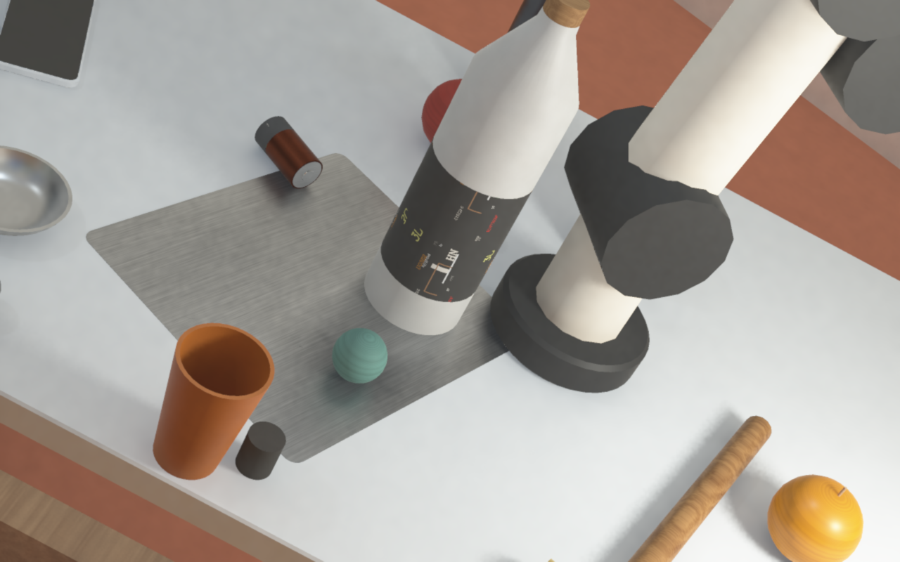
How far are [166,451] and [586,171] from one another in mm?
405

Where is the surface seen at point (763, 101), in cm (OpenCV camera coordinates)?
(23.0, -13.2, 102.5)

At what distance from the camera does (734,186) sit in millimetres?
2907

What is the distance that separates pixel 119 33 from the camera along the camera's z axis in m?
1.296

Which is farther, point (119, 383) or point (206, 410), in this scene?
point (119, 383)

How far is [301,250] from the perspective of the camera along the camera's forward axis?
117.6cm

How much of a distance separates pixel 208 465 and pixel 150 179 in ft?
1.028

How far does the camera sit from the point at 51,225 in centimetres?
104.8

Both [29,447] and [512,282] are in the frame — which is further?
[29,447]

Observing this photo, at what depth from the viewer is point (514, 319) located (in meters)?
1.171

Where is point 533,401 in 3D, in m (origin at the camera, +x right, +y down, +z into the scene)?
(0.069, 0.100, 1.154)

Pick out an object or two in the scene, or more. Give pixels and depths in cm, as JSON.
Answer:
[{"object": "battery", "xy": [288, 152], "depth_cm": 121.9}, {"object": "ball", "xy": [359, 355], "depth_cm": 105.8}]

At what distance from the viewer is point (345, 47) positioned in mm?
1432

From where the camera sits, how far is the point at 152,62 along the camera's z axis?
128.4 cm

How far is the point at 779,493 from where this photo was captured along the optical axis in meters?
1.126

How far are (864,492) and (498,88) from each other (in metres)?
0.518

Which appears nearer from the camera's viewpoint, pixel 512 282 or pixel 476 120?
pixel 476 120

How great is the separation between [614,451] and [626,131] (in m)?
0.262
